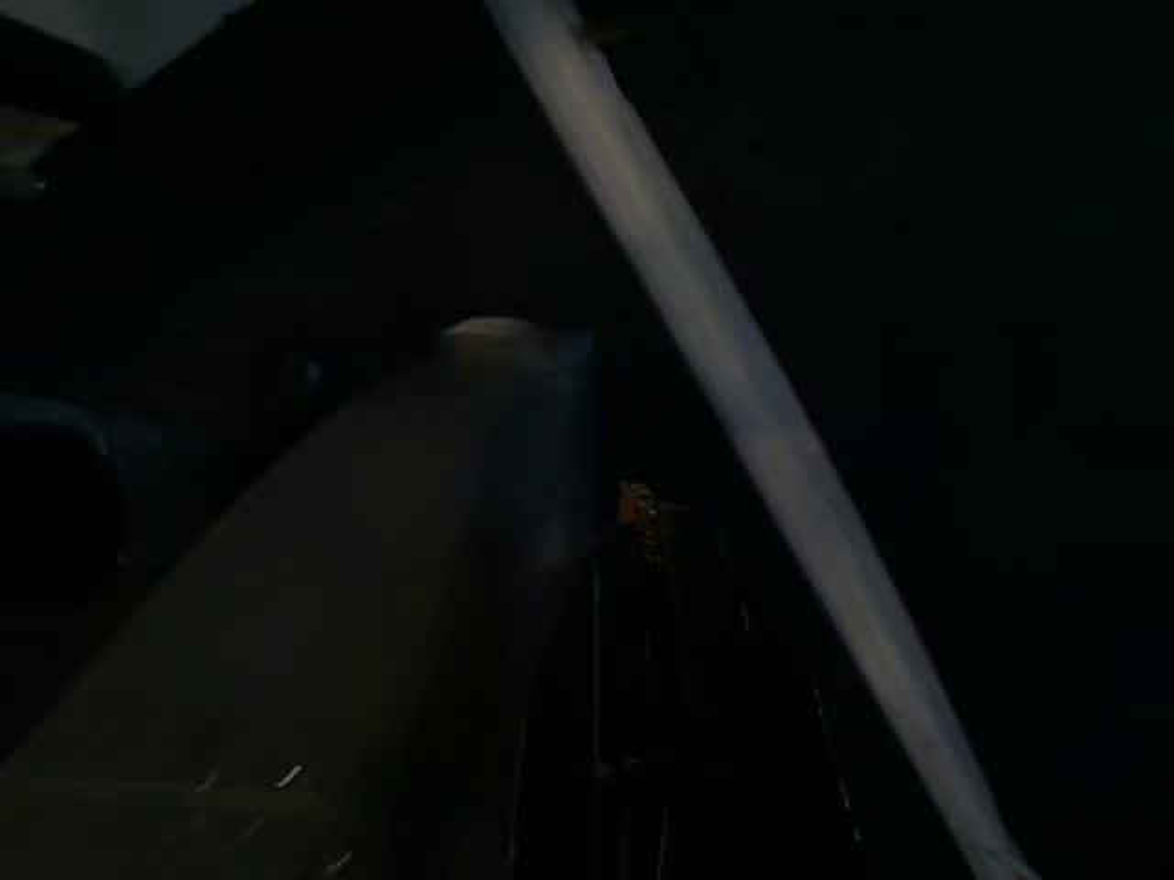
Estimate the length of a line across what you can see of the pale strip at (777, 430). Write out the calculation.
Actual span ≈ 6.6 cm
Opposite edges: (737, 453), (806, 415)
Span in the image = √((806 − 737)² + (453 − 415)²) = 79 px
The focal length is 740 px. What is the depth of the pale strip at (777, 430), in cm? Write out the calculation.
Depth = focal length × actual span / span in the image = 740 × 6.6 / 79 = 61.8 cm
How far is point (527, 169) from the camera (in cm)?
60.7
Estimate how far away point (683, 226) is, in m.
0.60
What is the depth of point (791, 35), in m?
0.56
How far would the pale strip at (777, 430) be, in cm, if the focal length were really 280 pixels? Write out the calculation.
Depth = focal length × actual span / span in the image = 280 × 6.6 / 79 = 23.4 cm
